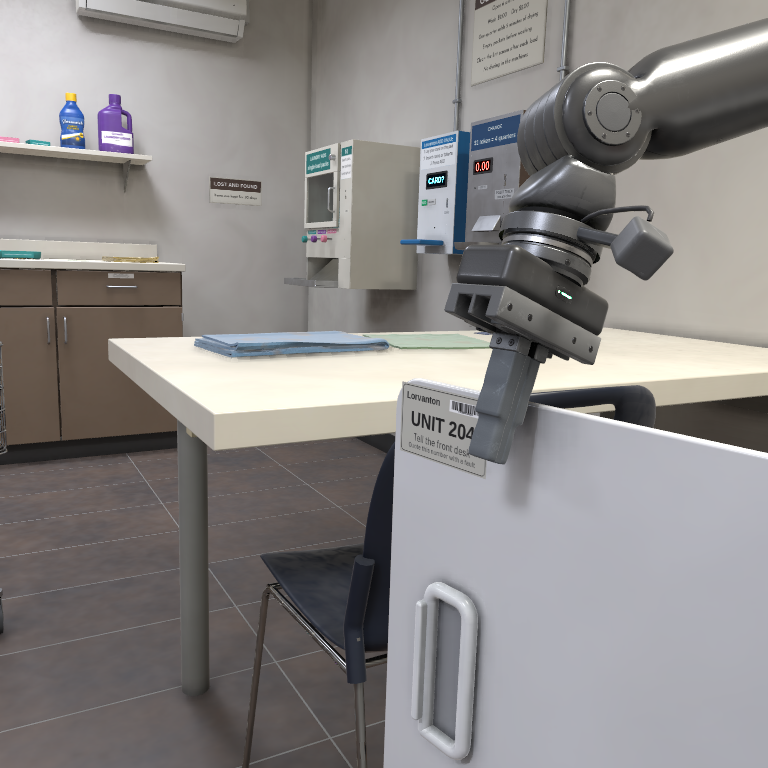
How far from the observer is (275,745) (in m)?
1.409

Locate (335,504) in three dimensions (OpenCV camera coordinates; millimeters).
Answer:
(-190, 471, 2807)

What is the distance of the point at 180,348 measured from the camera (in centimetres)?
142.6

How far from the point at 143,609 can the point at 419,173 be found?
212.9 centimetres

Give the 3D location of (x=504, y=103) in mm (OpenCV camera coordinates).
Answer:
(445, -1037, 2652)

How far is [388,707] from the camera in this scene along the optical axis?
660 millimetres

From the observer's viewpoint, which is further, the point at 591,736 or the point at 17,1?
the point at 17,1

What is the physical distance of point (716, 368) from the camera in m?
1.391

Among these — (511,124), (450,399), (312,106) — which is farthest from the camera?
(312,106)

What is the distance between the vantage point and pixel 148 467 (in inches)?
126.33

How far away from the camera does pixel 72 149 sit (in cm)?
338.1

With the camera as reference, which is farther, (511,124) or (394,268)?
(394,268)

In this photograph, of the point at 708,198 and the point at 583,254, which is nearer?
the point at 583,254

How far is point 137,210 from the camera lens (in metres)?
3.790

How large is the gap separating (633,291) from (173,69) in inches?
110.31

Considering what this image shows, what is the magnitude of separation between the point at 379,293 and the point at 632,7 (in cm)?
175.9

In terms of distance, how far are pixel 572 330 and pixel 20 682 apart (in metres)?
1.602

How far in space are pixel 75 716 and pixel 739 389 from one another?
1.468 metres

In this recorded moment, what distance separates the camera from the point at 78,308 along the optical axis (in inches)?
124.38

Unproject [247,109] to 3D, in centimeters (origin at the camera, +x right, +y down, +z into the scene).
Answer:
(-75.7, -152.3, 398.2)

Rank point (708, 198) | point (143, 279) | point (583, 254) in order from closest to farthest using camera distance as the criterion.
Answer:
1. point (583, 254)
2. point (708, 198)
3. point (143, 279)

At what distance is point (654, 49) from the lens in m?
2.061

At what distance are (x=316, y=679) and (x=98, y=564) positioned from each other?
922 mm
